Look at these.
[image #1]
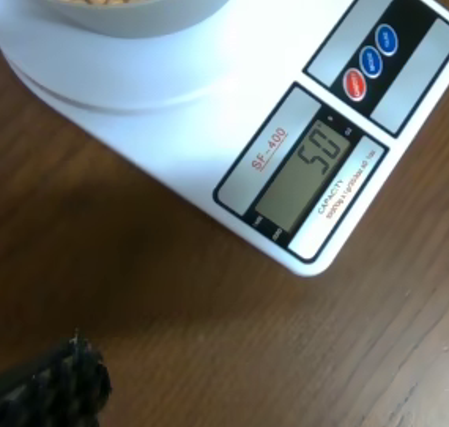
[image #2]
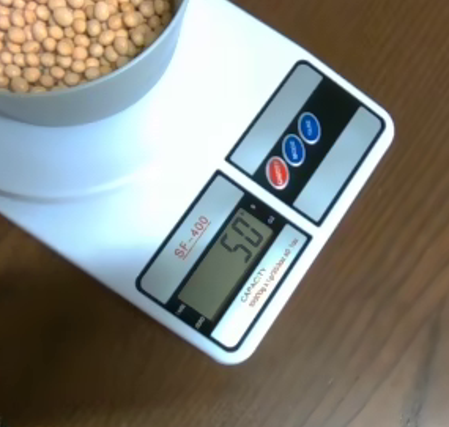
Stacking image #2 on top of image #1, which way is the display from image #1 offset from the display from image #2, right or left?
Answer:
right
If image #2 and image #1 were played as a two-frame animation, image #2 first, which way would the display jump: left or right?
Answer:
right
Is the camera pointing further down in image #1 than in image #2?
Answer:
yes
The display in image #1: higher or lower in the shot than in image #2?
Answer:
higher
